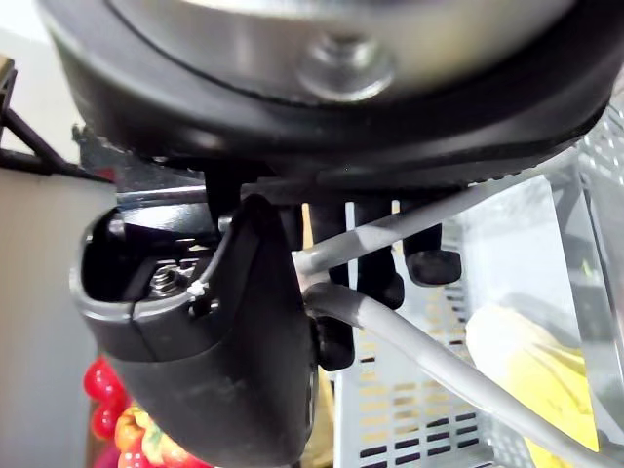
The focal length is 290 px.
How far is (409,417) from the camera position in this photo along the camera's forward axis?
29.6 centimetres

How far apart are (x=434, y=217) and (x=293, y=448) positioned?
0.278 ft

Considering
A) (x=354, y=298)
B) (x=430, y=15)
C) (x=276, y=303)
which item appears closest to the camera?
(x=430, y=15)

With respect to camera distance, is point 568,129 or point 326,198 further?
point 326,198

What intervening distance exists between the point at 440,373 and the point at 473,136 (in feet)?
0.265

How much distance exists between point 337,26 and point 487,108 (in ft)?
0.096

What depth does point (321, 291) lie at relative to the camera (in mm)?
101

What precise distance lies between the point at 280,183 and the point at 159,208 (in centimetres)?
2.7

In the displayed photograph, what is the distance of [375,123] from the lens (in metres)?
0.051

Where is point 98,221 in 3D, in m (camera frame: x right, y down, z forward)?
(-0.046, -0.003, 0.062)

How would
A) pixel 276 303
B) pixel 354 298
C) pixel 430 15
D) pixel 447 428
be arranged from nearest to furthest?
pixel 430 15 → pixel 276 303 → pixel 354 298 → pixel 447 428

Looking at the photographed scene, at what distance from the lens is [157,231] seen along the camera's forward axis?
6.2cm

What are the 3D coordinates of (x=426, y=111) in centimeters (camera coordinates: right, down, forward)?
(1.9, -2.2, 5.1)

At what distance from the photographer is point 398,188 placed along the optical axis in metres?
0.081

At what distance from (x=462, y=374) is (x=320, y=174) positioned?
0.089 m

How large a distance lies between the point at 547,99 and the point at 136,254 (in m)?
0.085

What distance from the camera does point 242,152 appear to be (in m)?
0.054

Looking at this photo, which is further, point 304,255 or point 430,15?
point 304,255

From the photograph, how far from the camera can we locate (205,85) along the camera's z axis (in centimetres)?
4.7

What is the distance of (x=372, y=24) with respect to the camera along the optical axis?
41 mm

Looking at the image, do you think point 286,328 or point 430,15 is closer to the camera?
point 430,15

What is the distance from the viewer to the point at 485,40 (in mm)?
45

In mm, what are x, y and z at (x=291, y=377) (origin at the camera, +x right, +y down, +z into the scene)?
(-6, 34, 72)
